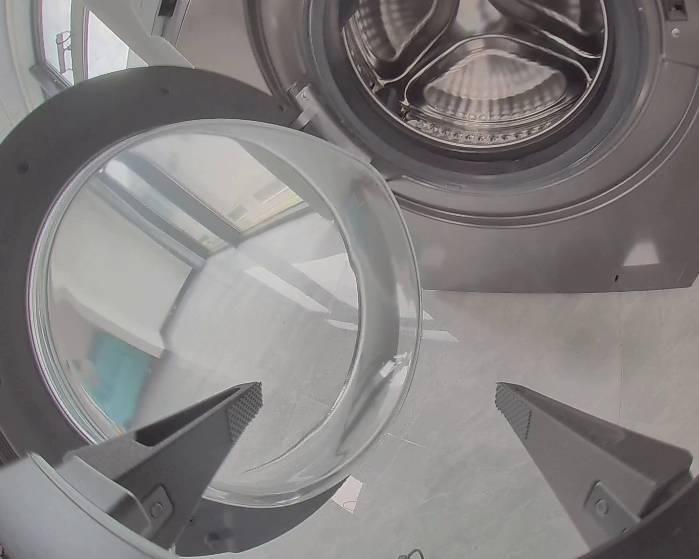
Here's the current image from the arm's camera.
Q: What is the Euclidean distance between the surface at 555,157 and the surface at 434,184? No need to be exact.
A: My estimate is 15 centimetres.
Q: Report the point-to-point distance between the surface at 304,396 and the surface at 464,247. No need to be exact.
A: That's roughly 66 centimetres.
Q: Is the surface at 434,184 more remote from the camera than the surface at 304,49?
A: yep
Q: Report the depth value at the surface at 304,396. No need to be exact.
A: Close to 77 centimetres.
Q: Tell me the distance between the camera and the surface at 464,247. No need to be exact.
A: Looks like 40 centimetres.
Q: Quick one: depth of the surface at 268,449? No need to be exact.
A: Looks like 75 centimetres.
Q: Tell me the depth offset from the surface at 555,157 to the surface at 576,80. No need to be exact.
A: Around 6 centimetres deeper.
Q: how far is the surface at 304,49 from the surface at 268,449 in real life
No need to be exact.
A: approx 100 centimetres
